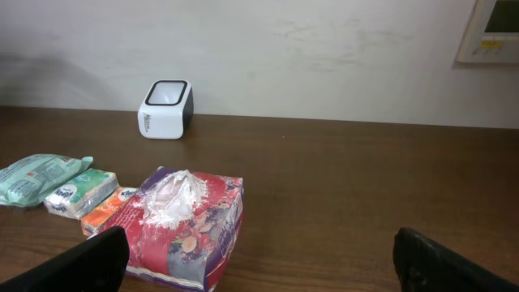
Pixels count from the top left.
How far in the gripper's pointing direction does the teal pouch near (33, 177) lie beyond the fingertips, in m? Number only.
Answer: 0.222
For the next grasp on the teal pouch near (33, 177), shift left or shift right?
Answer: left
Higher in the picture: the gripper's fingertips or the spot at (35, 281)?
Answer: the gripper's fingertips
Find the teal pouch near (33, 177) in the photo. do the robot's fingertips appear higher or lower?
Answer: lower
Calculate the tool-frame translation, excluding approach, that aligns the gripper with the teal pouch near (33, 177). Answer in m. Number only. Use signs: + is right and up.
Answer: (-0.298, -0.111)
